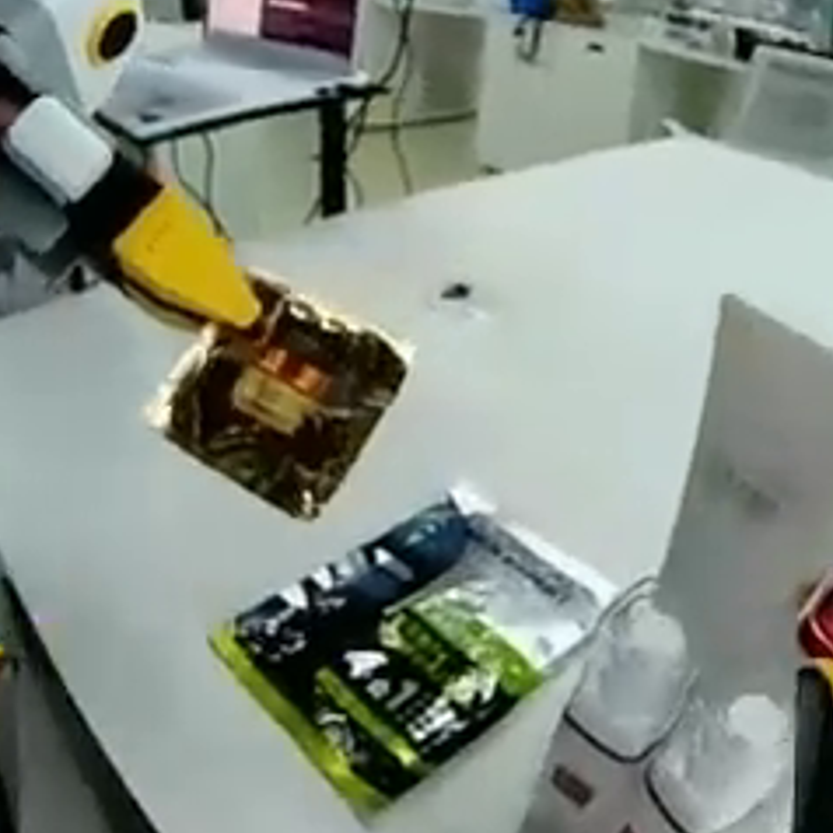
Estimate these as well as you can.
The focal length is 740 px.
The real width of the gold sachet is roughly 63 millimeters.
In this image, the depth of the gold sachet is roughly 224 millimeters.
